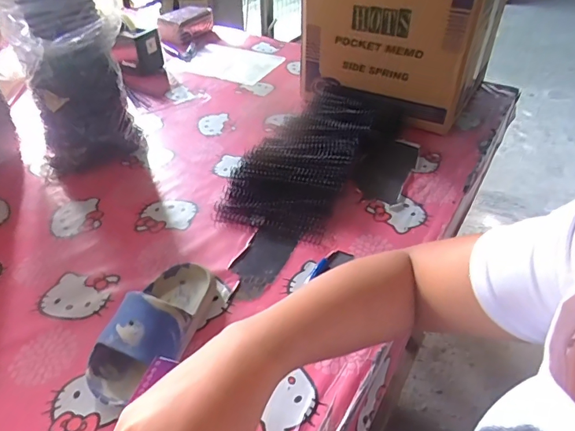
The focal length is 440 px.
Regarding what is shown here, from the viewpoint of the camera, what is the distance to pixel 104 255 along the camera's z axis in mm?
574

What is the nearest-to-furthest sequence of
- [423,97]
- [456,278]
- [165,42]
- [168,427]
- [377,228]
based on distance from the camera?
[168,427], [456,278], [377,228], [423,97], [165,42]

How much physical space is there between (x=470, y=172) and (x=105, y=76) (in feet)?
1.90

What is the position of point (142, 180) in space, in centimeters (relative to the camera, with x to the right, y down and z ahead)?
(-23.0, -5.6, 69.7)

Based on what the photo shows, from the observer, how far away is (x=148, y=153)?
2.432 ft

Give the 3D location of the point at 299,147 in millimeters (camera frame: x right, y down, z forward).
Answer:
(19, -110, 703)

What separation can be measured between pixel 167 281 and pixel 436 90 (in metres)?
0.62

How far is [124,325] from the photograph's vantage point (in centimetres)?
43.2

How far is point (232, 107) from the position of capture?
88.4 centimetres

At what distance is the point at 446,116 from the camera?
80.1 centimetres

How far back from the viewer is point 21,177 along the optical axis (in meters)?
0.68

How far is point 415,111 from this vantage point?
79.7cm

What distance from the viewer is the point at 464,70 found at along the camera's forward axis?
31.56 inches

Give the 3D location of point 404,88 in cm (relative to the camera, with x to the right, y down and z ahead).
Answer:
(22.2, -24.0, 83.1)

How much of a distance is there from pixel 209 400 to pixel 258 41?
1.07 meters

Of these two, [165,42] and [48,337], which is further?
[165,42]

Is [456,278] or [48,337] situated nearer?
[456,278]

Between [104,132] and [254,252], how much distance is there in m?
0.32

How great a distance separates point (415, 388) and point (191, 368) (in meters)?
1.30

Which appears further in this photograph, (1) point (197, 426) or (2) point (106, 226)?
(2) point (106, 226)

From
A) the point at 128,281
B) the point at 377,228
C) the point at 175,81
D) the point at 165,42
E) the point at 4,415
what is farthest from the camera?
the point at 165,42

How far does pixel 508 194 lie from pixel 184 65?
5.737 ft

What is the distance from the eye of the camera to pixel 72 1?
2.140 feet
